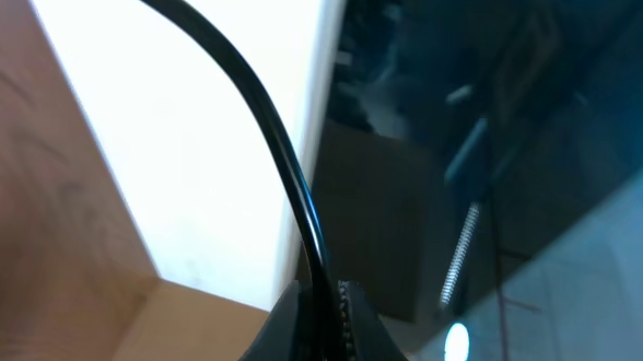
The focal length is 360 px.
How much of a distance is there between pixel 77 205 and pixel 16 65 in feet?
0.872

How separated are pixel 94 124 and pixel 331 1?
45.4 cm

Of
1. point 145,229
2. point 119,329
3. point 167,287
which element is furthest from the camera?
point 167,287

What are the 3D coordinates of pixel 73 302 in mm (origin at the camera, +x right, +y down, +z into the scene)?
(-487, 240, 699)

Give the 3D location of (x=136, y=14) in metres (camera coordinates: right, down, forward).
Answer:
(-0.219, -0.196, 0.416)

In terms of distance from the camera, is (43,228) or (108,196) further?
(108,196)

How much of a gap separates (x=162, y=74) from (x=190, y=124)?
8.3 centimetres

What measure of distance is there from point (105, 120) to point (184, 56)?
0.228 meters

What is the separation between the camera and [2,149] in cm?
46.1

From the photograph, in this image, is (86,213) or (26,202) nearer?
(26,202)

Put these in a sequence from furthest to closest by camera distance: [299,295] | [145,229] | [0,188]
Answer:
[145,229] > [0,188] > [299,295]

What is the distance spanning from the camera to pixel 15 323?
0.573m

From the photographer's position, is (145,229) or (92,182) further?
(145,229)

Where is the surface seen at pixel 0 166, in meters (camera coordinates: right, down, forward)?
(-0.422, -0.018, 0.465)

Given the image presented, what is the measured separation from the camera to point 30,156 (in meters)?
0.503

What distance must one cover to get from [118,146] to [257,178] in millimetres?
254

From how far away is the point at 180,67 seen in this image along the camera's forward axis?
1.499ft

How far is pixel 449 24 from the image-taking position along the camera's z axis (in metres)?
0.974

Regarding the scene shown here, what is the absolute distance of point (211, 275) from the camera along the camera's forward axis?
3.090 ft

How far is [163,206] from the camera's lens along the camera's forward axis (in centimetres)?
73.6

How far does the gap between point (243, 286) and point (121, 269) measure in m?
0.293

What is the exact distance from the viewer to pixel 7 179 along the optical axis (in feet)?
1.578

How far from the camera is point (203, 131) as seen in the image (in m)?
0.537
